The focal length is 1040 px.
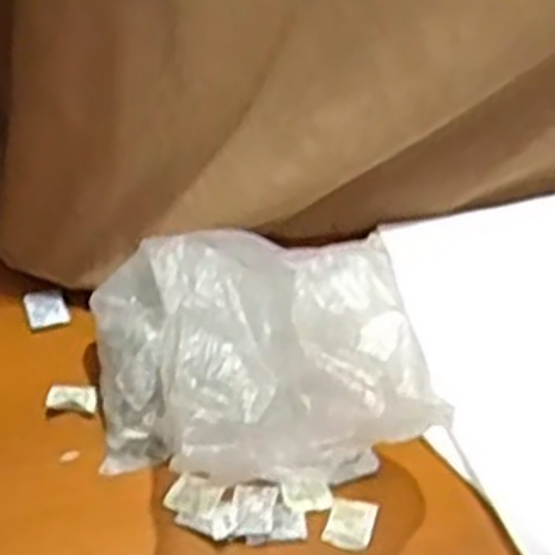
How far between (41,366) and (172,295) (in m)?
0.135

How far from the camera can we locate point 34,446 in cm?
67.7

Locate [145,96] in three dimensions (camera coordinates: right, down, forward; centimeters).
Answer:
(-8.2, -11.0, 65.4)

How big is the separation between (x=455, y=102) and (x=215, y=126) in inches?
6.71

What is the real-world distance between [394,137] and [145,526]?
1.065 ft

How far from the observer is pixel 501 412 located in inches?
28.75

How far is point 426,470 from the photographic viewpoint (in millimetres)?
692

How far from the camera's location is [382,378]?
0.570 meters

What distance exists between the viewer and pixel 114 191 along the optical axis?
0.695 metres

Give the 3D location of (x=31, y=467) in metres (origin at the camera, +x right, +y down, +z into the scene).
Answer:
(-0.161, 0.124, 0.665)

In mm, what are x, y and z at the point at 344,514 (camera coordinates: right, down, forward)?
(44, 154, 666)

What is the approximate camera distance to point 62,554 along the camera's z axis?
0.624 meters

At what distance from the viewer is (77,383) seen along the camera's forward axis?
71.3 centimetres

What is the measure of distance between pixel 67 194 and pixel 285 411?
0.698ft

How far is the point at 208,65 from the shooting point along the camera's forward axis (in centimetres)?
67.5

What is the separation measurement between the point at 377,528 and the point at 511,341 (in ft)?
0.640

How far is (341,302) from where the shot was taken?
61.0 cm
